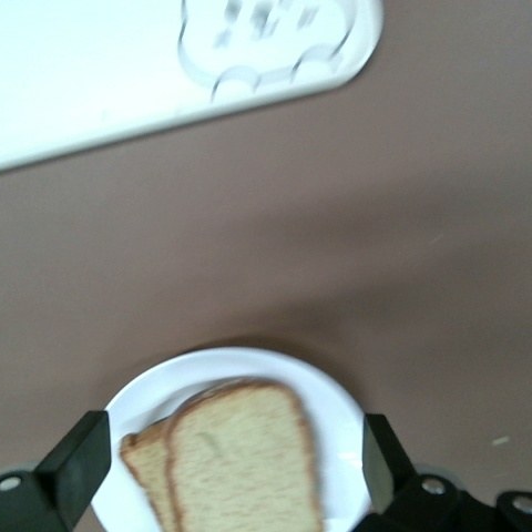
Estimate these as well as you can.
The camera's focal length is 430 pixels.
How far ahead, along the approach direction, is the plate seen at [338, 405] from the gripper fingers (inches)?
6.0 in or so.
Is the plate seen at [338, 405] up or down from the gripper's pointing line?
Move down.
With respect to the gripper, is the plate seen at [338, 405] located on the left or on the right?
The answer is right.
